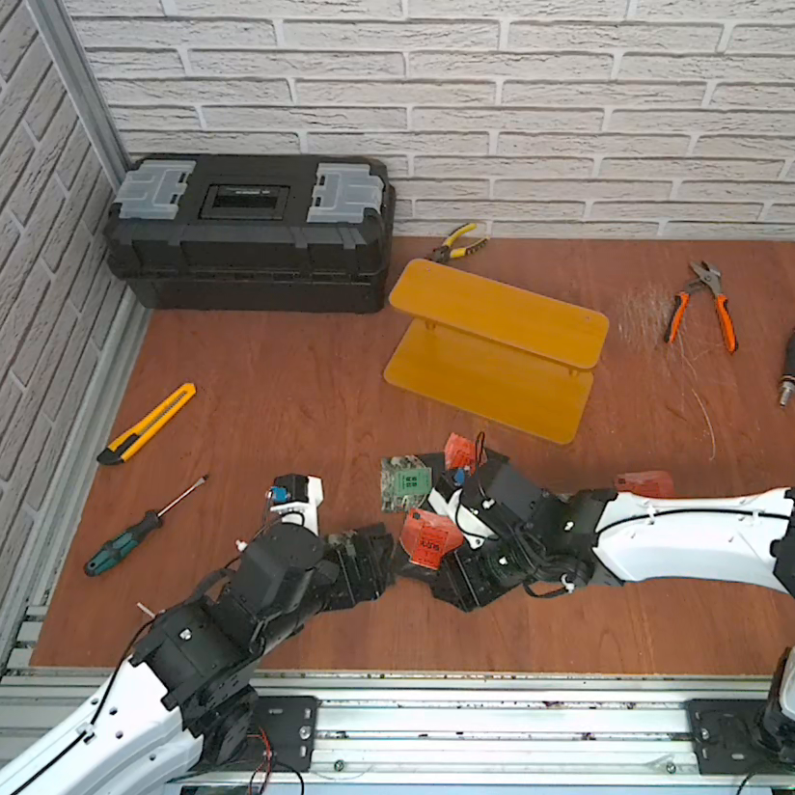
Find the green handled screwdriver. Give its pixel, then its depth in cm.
(112, 552), 85.8 cm
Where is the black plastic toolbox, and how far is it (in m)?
(212, 230), 1.007 m
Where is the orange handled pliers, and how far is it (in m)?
(705, 277), 1.167 m
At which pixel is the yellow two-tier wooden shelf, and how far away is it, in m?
(478, 344), 0.942 m
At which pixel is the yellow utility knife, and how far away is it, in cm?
(122, 448), 96.1 cm
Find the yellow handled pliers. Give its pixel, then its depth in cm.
(446, 251), 121.2 cm
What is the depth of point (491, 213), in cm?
123.0
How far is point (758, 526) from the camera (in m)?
0.507
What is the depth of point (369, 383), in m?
1.047
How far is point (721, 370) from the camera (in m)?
1.068
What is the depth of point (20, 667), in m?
0.816
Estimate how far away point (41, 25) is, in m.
0.927
